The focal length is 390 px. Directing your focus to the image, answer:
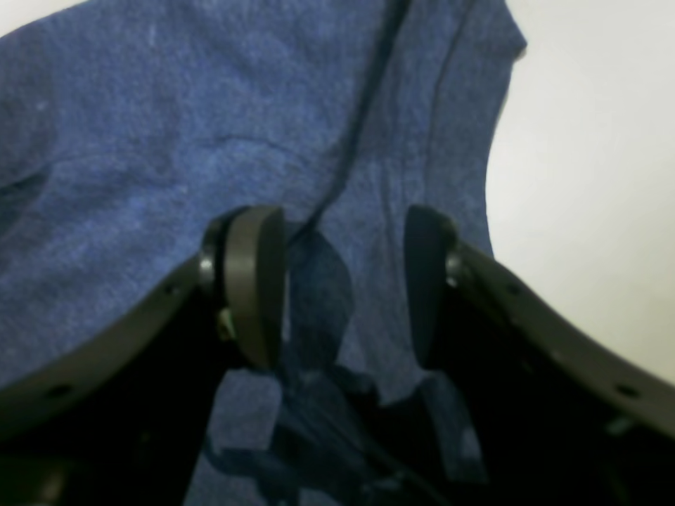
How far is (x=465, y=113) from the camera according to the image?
4.78 inches

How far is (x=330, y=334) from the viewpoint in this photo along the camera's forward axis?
0.405 ft

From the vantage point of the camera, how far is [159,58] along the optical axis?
0.148 m

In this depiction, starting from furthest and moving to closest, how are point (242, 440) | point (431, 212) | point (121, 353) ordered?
point (242, 440)
point (431, 212)
point (121, 353)

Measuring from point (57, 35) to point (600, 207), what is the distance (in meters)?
0.209

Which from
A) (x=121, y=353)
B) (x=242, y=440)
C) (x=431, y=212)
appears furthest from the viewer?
(x=242, y=440)

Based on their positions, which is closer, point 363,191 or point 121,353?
point 121,353

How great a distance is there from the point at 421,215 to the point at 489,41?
0.213 ft

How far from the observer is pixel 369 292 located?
121 millimetres

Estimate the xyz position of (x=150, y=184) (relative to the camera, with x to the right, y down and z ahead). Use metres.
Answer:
(-0.067, -0.025, 0.144)

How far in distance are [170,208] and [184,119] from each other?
0.035m

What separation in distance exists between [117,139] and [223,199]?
0.056 meters

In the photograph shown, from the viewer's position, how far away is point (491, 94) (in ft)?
0.394

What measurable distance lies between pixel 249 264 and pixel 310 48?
0.076 meters

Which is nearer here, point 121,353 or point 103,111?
point 121,353

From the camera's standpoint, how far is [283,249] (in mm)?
104

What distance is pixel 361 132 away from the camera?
0.125 metres

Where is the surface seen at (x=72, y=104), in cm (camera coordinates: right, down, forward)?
(-10.4, -5.9, 15.9)

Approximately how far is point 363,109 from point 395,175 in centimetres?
2.3

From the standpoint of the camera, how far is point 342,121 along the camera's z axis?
11.8 cm

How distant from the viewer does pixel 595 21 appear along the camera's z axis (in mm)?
114

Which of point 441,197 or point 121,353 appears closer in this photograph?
point 121,353

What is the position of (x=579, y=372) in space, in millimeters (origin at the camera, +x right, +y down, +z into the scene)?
(35, 17, 53)
